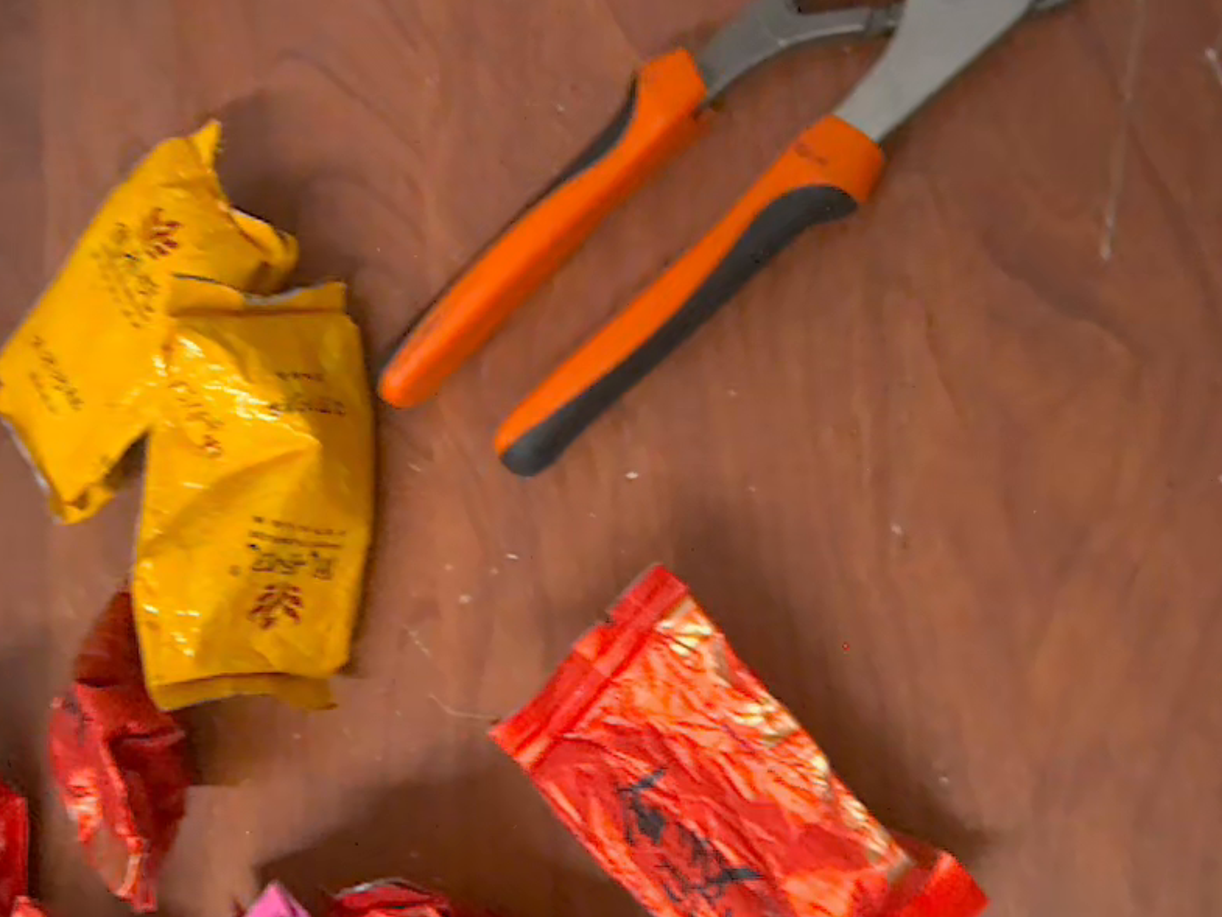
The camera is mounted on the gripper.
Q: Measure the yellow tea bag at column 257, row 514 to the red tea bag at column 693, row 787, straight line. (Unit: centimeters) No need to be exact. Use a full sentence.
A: The real-world distance between the yellow tea bag at column 257, row 514 and the red tea bag at column 693, row 787 is approximately 12 cm.
